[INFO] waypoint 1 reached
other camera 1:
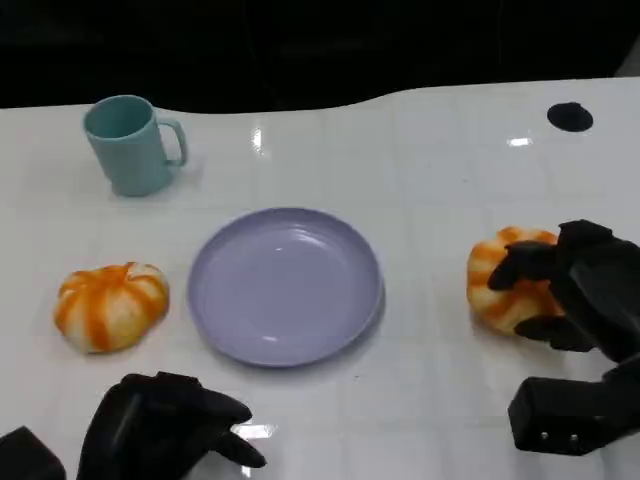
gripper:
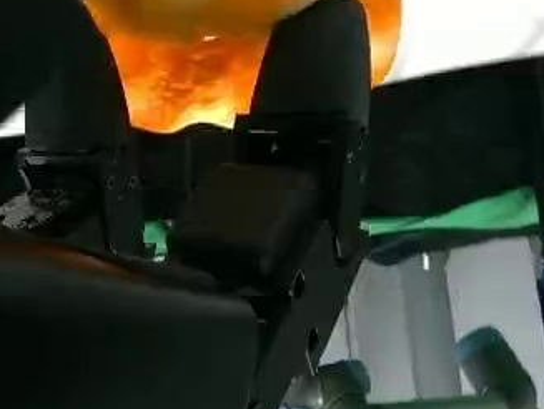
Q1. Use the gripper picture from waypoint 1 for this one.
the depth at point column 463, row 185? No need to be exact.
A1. About 0.8 m.

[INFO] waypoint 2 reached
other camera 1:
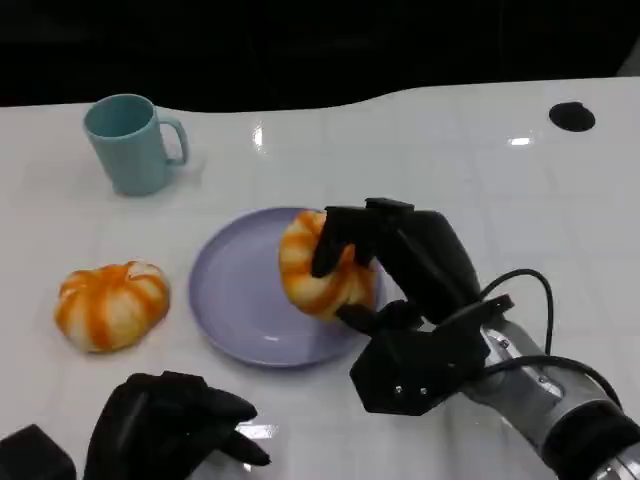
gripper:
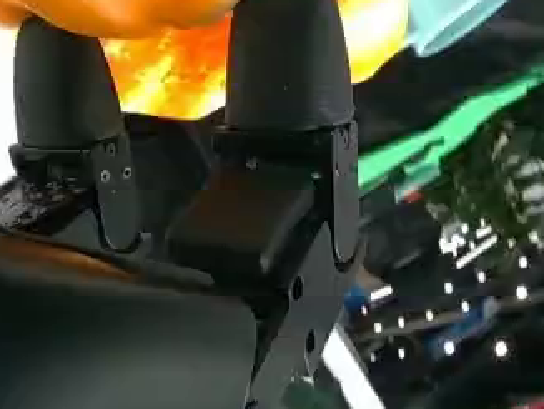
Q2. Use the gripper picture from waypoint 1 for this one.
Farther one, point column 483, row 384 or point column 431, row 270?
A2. That would be point column 431, row 270.

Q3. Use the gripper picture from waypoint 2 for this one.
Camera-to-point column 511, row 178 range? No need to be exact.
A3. Close to 4.3 m.

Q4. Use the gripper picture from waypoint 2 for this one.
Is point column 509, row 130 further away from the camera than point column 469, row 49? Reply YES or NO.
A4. YES.

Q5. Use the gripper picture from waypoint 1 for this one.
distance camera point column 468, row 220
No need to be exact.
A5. About 0.9 m.

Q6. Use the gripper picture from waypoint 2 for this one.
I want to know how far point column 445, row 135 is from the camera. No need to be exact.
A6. I'd say 1.1 m.

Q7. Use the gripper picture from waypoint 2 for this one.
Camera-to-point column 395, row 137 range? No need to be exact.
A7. Around 0.9 m.

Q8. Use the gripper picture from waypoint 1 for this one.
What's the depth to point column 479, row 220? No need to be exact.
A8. The depth is 0.9 m.

